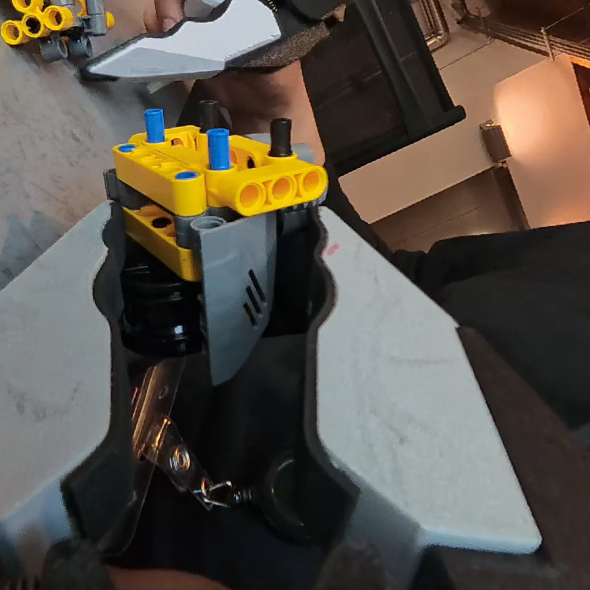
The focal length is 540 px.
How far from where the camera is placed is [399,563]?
0.228 feet

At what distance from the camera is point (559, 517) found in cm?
7.1

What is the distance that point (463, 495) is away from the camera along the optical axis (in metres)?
0.072

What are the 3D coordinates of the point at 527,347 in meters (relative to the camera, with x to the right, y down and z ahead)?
(0.116, 0.025, 0.305)

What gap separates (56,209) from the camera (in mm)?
155

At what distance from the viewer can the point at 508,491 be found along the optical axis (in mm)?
73

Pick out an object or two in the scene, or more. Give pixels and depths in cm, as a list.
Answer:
- yellow block assembly (218, 185): 11.2 cm

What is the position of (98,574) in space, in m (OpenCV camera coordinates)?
(-0.021, 0.030, 0.057)

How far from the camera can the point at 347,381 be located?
0.085m

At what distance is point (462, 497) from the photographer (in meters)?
0.072

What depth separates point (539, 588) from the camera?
64 mm
